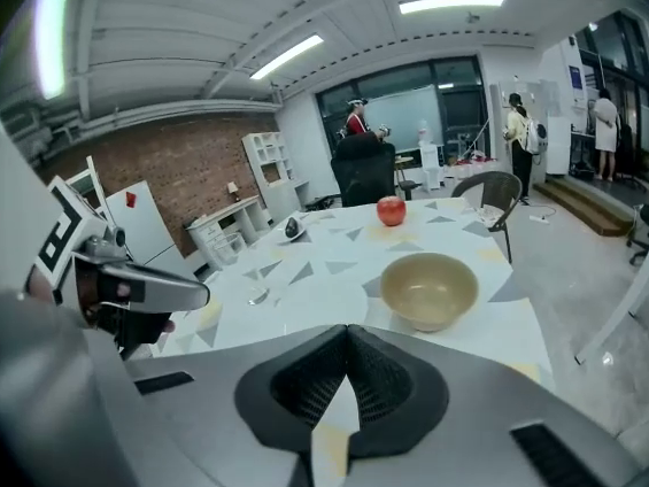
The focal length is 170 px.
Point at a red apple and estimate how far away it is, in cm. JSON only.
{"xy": [389, 209], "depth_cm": 42.6}
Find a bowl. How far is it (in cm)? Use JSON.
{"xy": [429, 288], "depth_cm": 22.3}
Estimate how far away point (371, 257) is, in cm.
35.0
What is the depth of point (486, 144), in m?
2.572
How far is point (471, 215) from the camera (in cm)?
39.4
